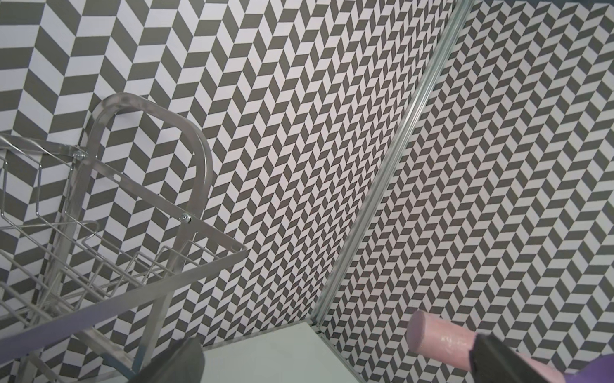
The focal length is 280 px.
> Determine whether the spot at 349,311 is located at a distance greater than 55 centimeters from the camera. Write 1 for yes and 0 for no.
1
> Say the depth of the spot at 452,213.
Roughly 67.7 centimeters.
> The spot at 529,295 and the spot at 288,37: which one is nearer to the camera?
The spot at 288,37 is closer.
> Give the depth of the spot at 315,17 relative to the camera.
I'd say 45.7 centimeters.
> how far between the spot at 288,37 and the spot at 452,213
roughly 53.6 centimeters
> Can you tell how far the spot at 588,28 is from the camera?
54.9 centimeters.
